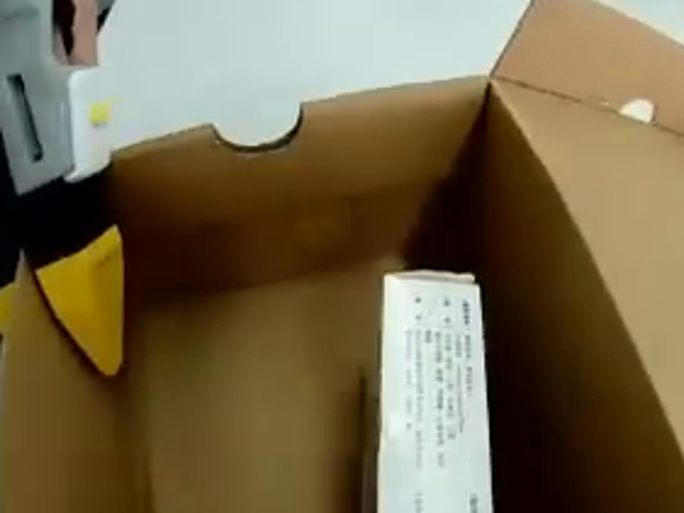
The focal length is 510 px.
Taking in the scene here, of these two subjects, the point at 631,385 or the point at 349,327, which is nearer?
the point at 631,385

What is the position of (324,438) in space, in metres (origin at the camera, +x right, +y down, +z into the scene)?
(-0.007, 0.067, 0.182)

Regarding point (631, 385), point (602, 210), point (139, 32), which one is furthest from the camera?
point (139, 32)

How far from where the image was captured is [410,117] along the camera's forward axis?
0.532ft

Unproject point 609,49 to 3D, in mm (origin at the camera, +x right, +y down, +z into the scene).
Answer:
(92, -77, 157)

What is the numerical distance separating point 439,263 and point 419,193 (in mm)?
41

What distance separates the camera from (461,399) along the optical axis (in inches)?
4.81

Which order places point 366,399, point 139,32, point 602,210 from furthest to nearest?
point 139,32 → point 366,399 → point 602,210

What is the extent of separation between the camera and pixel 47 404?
12.9 cm

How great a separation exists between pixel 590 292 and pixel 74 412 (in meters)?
0.154

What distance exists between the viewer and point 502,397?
0.580 ft

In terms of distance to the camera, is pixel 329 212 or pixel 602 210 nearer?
pixel 602 210

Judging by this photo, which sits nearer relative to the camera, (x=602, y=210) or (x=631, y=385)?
(x=631, y=385)

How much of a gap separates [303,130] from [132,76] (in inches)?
10.00

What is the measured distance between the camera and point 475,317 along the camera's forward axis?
137mm

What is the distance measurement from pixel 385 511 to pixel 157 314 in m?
0.147

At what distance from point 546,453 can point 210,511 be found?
120 mm

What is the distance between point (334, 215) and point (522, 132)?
0.256 ft

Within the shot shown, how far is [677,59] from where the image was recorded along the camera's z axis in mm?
163

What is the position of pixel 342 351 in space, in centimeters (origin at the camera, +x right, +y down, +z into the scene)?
(0.0, 3.8, 20.3)

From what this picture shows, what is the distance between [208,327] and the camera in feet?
0.698

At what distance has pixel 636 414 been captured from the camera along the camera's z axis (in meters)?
0.100

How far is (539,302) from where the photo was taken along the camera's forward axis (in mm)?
144
